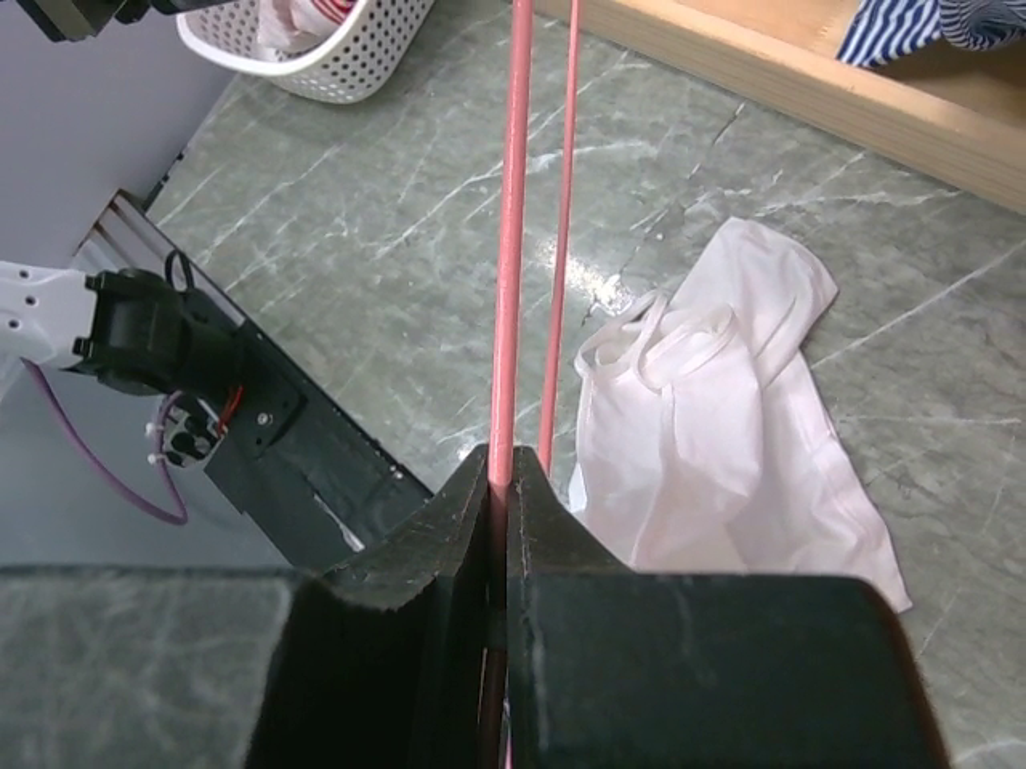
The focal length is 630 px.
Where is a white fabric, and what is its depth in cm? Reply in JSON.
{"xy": [714, 468], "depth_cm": 39.8}
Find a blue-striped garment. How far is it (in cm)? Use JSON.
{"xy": [888, 31], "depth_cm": 39.8}
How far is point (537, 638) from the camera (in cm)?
3.2
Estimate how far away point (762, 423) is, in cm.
39.4
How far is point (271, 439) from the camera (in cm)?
54.1
